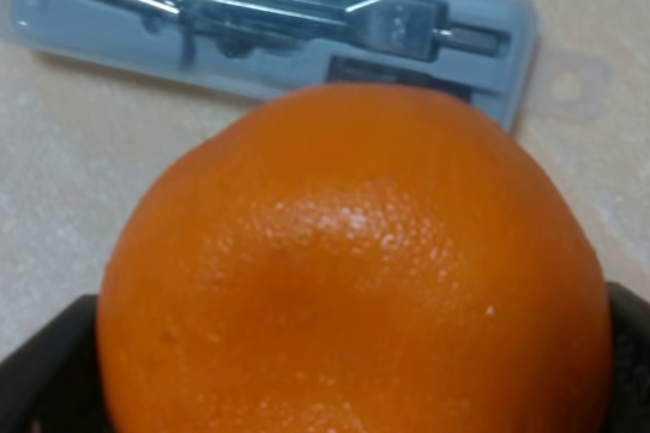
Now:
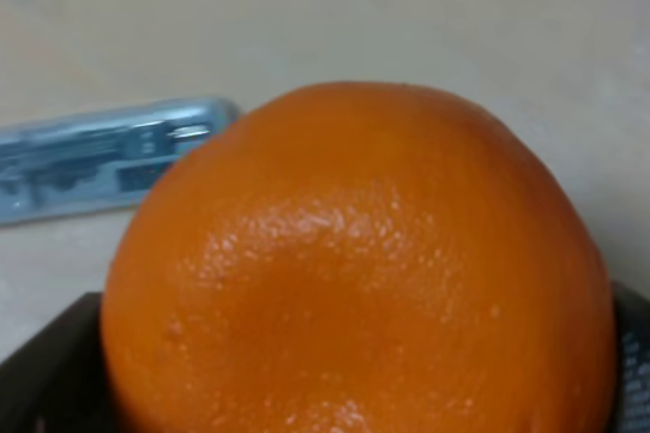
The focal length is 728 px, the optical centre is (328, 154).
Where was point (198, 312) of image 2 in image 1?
moved
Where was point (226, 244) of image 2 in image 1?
moved
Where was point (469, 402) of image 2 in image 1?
moved
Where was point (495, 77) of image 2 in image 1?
out of view
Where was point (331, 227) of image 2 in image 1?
moved
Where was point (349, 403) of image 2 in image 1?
moved
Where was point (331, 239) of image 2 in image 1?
moved
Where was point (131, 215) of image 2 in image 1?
hidden
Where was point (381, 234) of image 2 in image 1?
moved
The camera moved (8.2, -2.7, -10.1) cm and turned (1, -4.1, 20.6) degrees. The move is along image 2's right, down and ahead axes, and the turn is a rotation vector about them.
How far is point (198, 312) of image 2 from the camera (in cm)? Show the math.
Match in image 1: it moved, so can't triangulate
Depth ≈ 8.1 cm
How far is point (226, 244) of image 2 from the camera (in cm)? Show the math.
Match in image 1: it moved, so can't triangulate
Depth ≈ 8.0 cm
